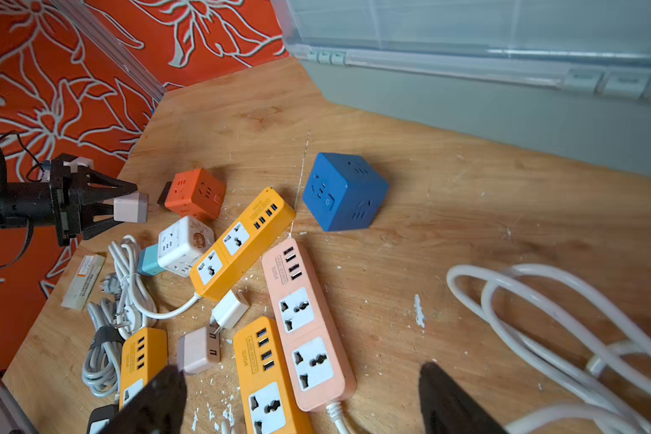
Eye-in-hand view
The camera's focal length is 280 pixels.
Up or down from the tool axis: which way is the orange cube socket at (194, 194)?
down
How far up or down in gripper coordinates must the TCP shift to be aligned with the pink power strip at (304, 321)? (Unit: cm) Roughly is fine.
down by 12 cm
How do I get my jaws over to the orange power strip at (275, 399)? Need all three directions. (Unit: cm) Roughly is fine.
left by 2 cm / down by 17 cm / forward by 10 cm
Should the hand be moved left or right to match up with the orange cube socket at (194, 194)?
left
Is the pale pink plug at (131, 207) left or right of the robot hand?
left
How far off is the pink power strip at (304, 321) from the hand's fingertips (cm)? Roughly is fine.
about 19 cm
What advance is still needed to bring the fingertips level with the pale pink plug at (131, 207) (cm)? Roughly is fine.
about 34 cm
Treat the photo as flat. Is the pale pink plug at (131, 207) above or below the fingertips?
above
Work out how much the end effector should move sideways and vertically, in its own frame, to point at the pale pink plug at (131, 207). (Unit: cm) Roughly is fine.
left by 27 cm / down by 10 cm
